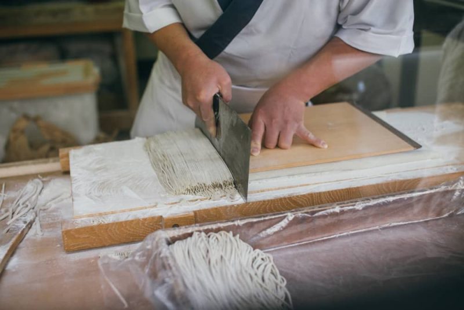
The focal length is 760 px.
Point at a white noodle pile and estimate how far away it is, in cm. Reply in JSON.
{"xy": [189, 165], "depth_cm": 154.6}
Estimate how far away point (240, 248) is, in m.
1.36
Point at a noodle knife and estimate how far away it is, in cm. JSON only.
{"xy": [231, 142], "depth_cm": 150.2}
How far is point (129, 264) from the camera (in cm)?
136.6
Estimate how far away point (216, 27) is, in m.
1.64
